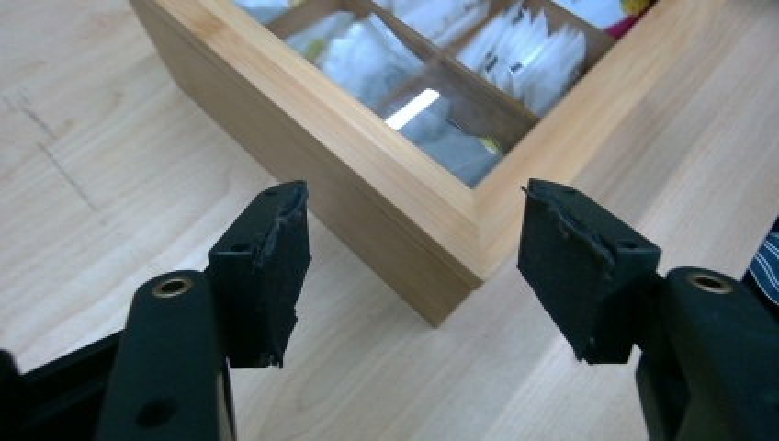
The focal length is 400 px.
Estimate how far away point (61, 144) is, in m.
0.239
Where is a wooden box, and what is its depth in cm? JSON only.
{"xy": [430, 228], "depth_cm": 13.7}
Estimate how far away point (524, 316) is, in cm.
21.1
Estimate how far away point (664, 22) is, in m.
0.189
